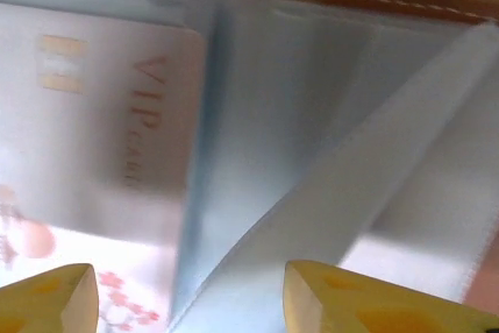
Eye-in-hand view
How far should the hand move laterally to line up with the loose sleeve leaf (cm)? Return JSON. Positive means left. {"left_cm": -3.2}
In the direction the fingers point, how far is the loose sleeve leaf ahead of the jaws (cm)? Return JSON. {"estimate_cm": 1.2}
